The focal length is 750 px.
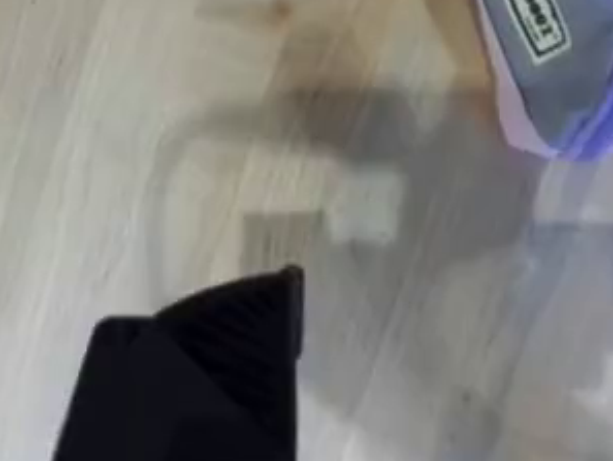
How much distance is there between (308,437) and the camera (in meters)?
0.370

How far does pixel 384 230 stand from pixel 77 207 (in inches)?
5.99

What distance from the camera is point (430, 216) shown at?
14.15 inches

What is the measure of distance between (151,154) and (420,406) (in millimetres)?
179

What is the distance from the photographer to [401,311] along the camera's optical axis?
1.191ft

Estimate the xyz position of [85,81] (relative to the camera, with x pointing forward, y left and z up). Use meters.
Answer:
(0.368, 0.108, 0.073)

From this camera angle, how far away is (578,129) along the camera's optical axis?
30.2 centimetres

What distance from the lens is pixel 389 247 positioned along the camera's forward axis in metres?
0.362

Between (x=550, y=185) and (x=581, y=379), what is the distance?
94 millimetres

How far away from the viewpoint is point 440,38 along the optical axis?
1.162 ft

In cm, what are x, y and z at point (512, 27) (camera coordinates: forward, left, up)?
(31.2, -8.5, 8.4)

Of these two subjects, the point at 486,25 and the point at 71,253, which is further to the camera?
the point at 71,253

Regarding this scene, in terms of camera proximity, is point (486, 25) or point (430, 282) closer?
point (486, 25)

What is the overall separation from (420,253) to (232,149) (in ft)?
0.340

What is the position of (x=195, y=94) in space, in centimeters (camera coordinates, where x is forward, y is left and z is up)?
(36.5, 5.4, 6.6)

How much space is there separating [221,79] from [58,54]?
0.082 metres

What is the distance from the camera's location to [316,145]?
0.362 meters

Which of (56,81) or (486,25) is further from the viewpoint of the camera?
(56,81)

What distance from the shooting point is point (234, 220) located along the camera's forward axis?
1.203ft

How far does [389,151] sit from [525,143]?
6.2cm

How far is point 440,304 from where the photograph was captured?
1.186ft
